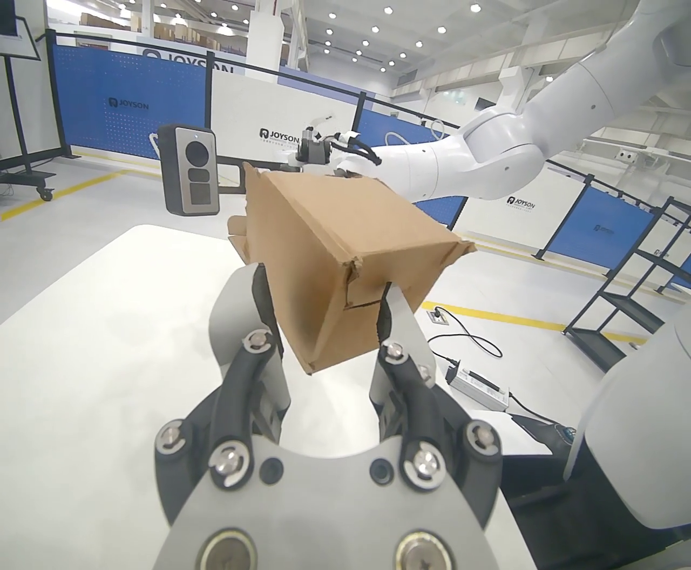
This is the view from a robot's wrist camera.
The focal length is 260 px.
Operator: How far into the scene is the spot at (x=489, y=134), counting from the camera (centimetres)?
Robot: 32.6 centimetres
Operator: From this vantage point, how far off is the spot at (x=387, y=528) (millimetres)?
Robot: 48 millimetres
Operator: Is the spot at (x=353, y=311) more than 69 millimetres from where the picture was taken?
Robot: yes
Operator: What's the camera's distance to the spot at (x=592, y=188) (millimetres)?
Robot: 2973 millimetres
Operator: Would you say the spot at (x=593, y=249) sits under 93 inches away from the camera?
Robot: no
